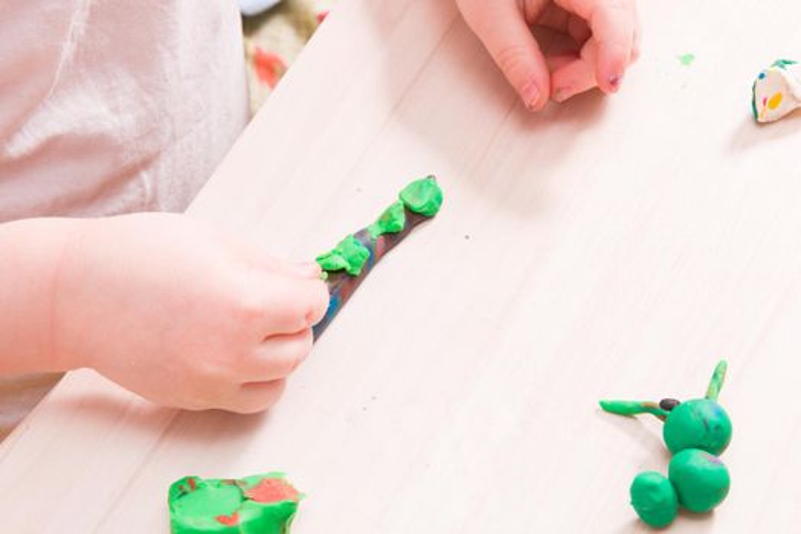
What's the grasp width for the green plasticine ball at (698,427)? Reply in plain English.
0.8 inches wide.
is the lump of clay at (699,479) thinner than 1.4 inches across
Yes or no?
yes
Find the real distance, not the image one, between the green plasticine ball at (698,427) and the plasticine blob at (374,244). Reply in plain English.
Just about 5.0 inches.
